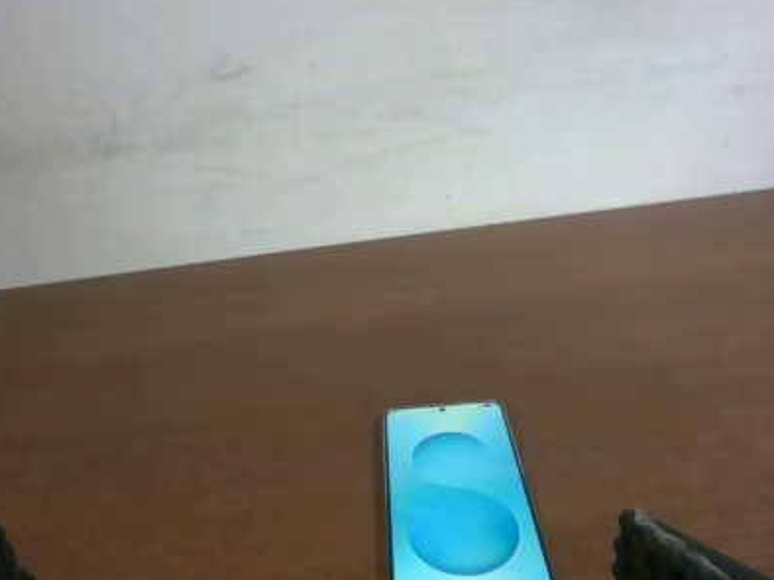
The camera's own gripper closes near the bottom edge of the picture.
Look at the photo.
Which way, and how far, should the hand shift sideways to be centered on the phone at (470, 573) in inches? Should be 2.6 inches to the right.
In the end effector frame, what up/down move lines me up with the phone in inches? Shift 5.8 inches down to line up.
